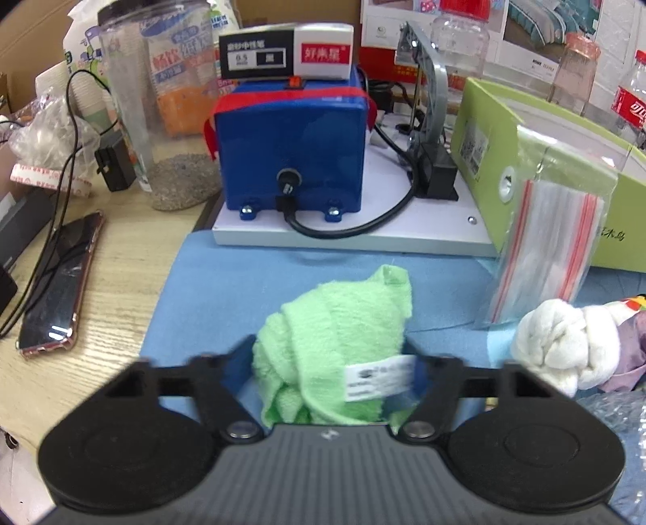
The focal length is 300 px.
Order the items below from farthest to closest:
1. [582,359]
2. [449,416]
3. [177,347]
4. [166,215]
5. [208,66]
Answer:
[166,215] > [208,66] > [177,347] > [582,359] > [449,416]

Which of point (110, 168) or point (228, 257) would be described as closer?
point (228, 257)

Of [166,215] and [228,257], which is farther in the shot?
[166,215]

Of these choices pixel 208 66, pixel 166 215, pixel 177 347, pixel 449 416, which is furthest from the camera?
pixel 166 215

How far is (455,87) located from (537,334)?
27.1cm

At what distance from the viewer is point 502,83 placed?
11.56 inches

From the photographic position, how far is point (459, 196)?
0.235m

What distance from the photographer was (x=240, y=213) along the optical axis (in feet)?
0.674

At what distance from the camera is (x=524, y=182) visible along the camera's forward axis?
0.434ft

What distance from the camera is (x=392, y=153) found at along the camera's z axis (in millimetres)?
278

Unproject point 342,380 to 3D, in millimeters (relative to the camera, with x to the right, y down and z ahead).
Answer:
(4, 42, 109)

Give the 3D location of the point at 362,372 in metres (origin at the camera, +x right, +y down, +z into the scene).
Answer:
(0.011, 0.040, 0.111)

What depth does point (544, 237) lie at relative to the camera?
0.462 ft

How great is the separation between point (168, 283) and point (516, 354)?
224 mm

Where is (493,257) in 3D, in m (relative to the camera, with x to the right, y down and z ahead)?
(0.122, -0.009, 0.207)

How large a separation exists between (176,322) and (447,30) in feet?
1.171

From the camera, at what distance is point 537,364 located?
126 millimetres

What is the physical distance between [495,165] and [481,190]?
0.030m

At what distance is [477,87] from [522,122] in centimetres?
8.5

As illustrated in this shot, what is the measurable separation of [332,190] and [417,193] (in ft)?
0.241

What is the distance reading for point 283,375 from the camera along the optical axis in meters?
0.112

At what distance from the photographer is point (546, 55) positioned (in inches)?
11.49

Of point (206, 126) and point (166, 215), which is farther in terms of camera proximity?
point (166, 215)
